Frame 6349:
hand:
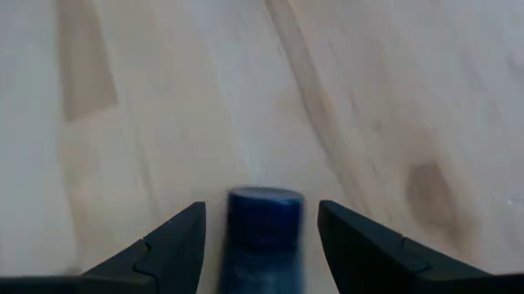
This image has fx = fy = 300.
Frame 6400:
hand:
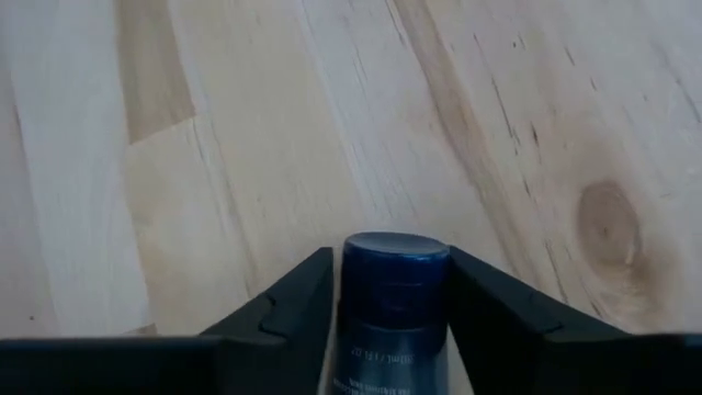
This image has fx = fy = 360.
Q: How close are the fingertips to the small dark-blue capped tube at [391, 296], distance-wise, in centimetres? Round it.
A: 2 cm
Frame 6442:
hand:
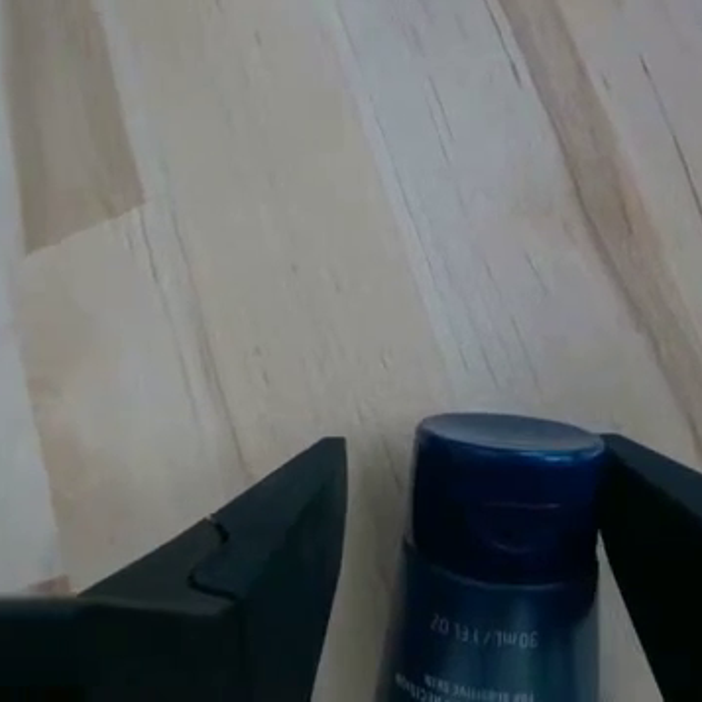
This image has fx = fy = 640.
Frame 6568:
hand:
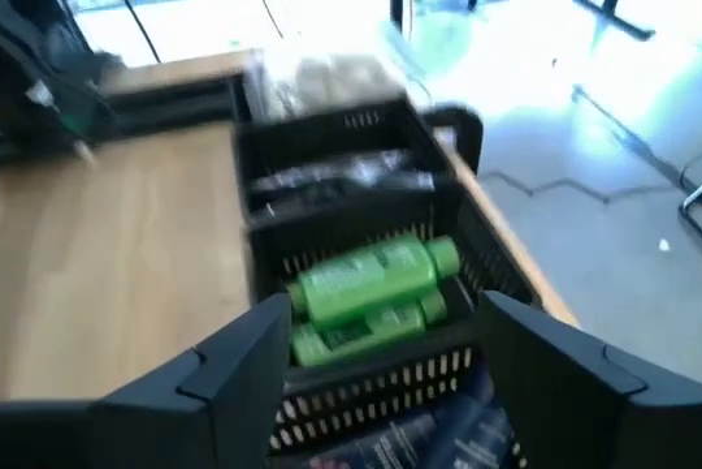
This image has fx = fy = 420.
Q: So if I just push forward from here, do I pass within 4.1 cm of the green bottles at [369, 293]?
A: no
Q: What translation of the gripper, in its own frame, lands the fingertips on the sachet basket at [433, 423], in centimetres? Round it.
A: right: 3 cm, down: 11 cm, forward: 7 cm
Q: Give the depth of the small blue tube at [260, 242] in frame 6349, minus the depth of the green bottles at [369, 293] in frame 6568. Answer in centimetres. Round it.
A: -14 cm
